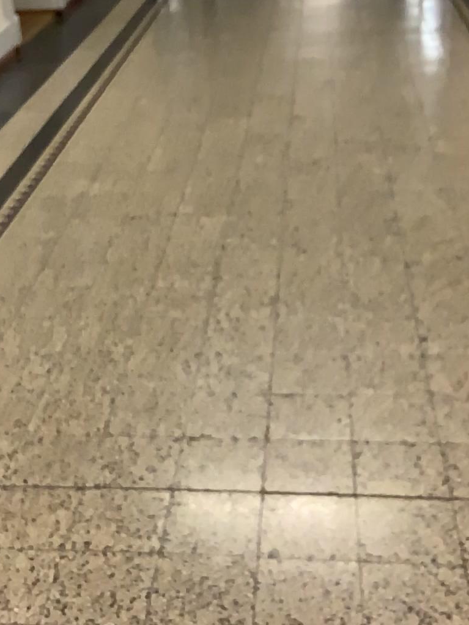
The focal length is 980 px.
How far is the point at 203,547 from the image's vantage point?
80.9 inches

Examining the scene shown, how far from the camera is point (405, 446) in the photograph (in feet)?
7.66

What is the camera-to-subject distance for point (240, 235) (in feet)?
11.3

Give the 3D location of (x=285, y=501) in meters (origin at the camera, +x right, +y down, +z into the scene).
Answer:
(0.11, 0.41, 2.17)

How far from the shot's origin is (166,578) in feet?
6.48

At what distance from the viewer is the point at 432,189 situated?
3.76 meters

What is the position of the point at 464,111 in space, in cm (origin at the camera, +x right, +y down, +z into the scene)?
(106, -93, 455)

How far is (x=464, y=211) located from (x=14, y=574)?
2197 millimetres

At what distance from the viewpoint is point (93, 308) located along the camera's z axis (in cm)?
300

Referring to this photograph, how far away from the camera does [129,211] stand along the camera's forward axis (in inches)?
145

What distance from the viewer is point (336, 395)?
2.53 metres

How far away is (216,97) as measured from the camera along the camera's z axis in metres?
4.90

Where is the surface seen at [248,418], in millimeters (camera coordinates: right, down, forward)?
(35, 261, 2451)

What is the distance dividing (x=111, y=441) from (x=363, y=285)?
106 centimetres
